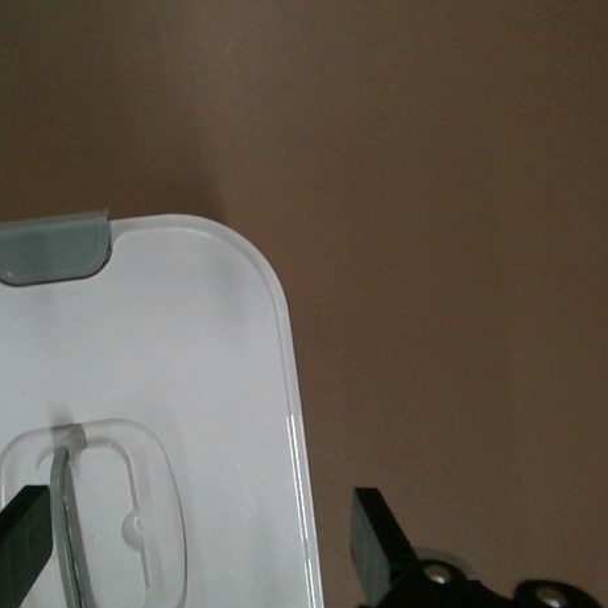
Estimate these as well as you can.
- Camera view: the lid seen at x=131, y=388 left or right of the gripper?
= left
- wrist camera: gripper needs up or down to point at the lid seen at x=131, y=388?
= up
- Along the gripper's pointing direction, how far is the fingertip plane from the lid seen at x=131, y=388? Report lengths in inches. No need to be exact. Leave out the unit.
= 4
